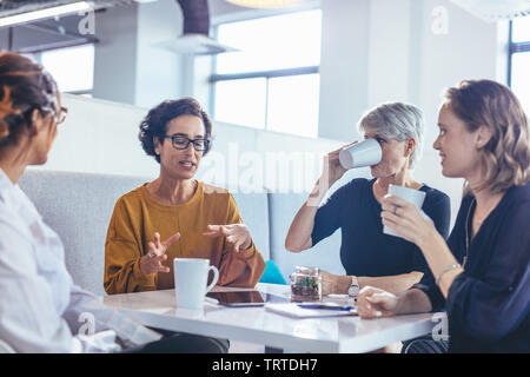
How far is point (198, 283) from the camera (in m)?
1.284
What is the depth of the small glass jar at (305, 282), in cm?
147.6
